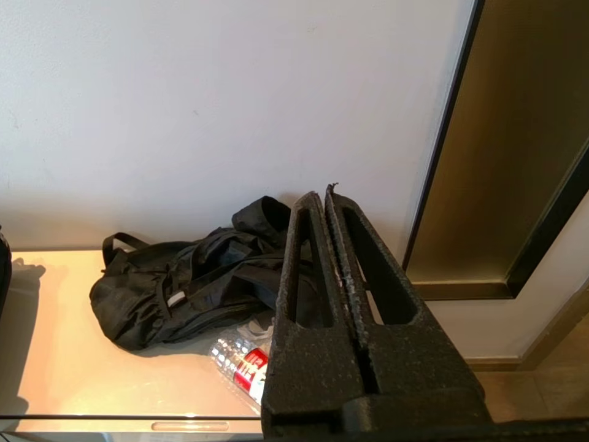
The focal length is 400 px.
The crushed bottle at (x=244, y=363) has a depth from the camera of 23 inches.
Seen from the camera, the small black bag at (x=182, y=282) lies at a depth of 26 inches.
The estimated depth of point (x=36, y=127) from the camera is 24 inches.
